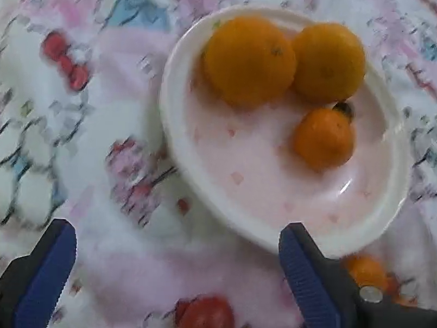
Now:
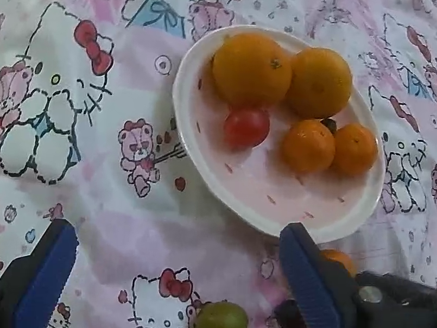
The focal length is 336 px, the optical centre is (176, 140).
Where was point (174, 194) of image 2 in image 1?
[178, 218]
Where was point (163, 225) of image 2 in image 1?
[169, 254]
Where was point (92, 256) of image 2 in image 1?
[97, 300]
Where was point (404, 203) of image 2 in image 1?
[433, 185]
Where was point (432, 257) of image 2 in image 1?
out of view
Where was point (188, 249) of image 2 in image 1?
[200, 277]
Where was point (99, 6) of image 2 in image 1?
[67, 11]
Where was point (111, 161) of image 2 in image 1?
[102, 192]
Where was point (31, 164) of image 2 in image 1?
[13, 211]
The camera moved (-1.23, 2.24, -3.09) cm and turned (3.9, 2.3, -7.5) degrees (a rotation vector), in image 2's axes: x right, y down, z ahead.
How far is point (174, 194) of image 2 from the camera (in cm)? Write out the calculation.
Same point in image 1: (178, 218)
Lens distortion: small
Without the rotation = (178, 218) rotated by (-3.9, -2.3, 7.5) degrees = (153, 241)
Disparity in y = 241 - 194 = 47 px
Pixels from centre = 241 - 140 = 101 px
Depth = (focal length * move down - pixels from centre * move ahead) / disparity = (336 * 2.24 - 101 * (-3.09)) / 47 = (752.64 - (-312.09)) / 47 = 1064.73 / 47 = 22.7 cm
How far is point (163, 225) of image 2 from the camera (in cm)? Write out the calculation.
Same point in image 1: (169, 254)
Lens distortion: too large to triangulate
Depth ≈ 21.3 cm
